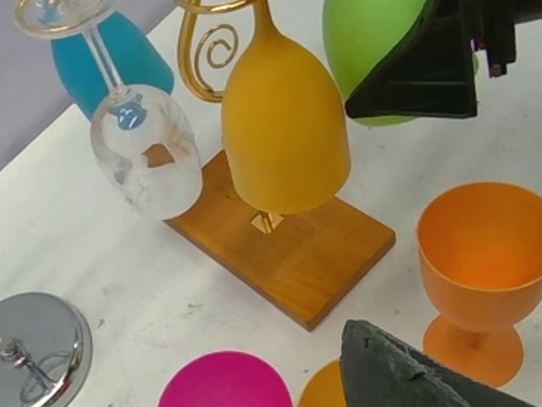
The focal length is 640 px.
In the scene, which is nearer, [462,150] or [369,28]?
[369,28]

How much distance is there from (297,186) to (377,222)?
0.719 ft

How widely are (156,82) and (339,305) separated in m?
0.25

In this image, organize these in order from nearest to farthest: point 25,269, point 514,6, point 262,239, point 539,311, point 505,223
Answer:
point 514,6
point 505,223
point 539,311
point 262,239
point 25,269

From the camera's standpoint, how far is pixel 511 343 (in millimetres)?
541

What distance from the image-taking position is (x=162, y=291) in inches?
24.89

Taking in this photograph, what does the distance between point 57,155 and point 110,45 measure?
34.9cm

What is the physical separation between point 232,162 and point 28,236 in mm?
392

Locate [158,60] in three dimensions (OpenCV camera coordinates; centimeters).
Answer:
(-9.5, -11.9, 53.7)

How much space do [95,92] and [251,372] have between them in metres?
0.25

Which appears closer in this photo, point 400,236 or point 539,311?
point 539,311

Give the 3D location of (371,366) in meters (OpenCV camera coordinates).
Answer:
(0.019, 0.032, 0.129)

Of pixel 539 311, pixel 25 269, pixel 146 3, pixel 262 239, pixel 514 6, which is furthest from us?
pixel 146 3

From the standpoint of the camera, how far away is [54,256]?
68.4 centimetres

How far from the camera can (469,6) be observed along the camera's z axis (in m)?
0.37

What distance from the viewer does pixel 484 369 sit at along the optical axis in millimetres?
531

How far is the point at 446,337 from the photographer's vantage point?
54.8 cm

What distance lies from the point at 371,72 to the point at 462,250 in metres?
0.14

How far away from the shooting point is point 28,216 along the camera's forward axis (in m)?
0.73

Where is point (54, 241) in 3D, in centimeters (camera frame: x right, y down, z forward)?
(-24.5, 4.2, 69.8)

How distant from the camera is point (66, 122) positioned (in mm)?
814

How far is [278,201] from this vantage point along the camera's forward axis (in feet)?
1.38

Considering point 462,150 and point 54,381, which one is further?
point 462,150
